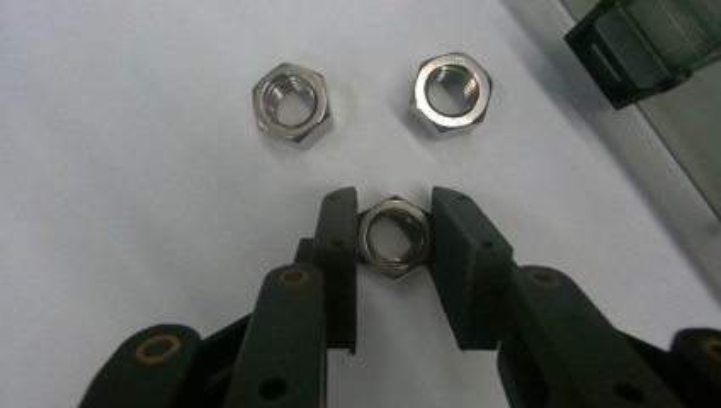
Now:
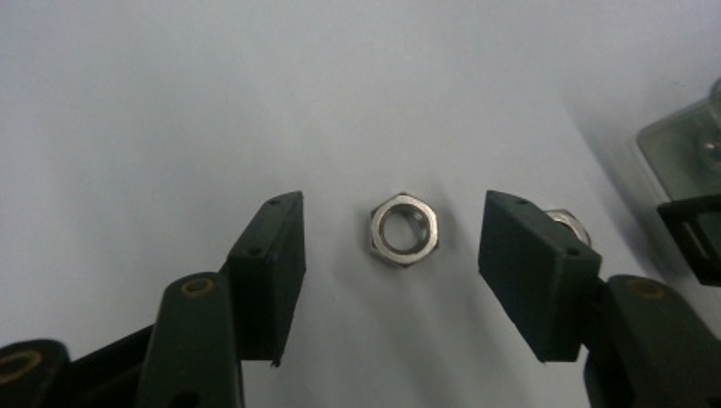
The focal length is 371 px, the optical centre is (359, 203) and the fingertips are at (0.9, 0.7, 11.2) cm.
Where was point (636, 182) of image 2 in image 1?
[545, 18]
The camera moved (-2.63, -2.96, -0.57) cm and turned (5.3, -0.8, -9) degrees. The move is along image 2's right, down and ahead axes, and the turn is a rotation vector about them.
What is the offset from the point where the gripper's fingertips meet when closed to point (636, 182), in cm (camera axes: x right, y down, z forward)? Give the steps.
In image 1: (545, 18)
Lens distortion: small
With the camera's turn undone = (545, 18) rotated by (-5.3, 0.8, 9) degrees = (568, 88)
Parallax in y = 88 − 182 = -94 px
Pixels from centre = 88 − 203 = -115 px
Depth = (focal length × move down − pixels from centre × move ahead) ÷ parallax = (371 × (-2.96) − (-115) × (-0.57)) ÷ (-94) = (-1098.16 − 65.55) ÷ (-94) = -1163.71 ÷ (-94) = 12.4 cm
Right of the camera = (x − centre x) × depth ÷ focal length = (636 − 359) × 12.4 ÷ 371 = 9.3 cm
Down from the camera = (y − centre y) × depth ÷ focal length = (182 − 203) × 12.4 ÷ 371 = -0.7 cm
From the fingertips = (right, down, depth) − fingertips = (9.3, -0.7, 12.4) − (0.9, 0.7, 11.2) = (8.4, -1.4, 1.2) cm
Between the fingers? no
